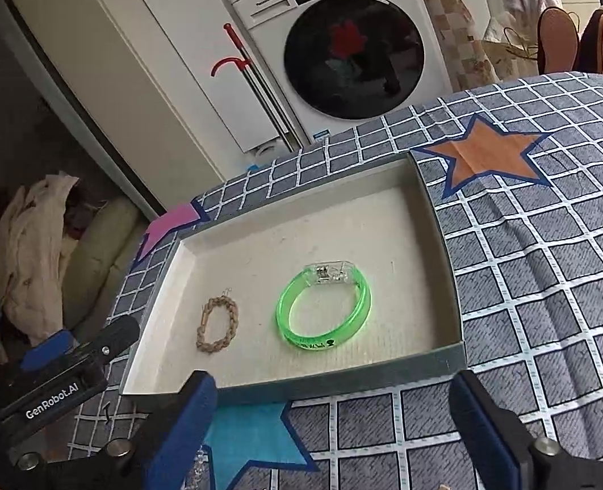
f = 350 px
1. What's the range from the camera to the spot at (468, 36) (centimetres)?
105.5 cm
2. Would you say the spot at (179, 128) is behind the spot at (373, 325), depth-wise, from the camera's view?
Yes
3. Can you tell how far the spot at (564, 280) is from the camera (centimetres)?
18.7 cm
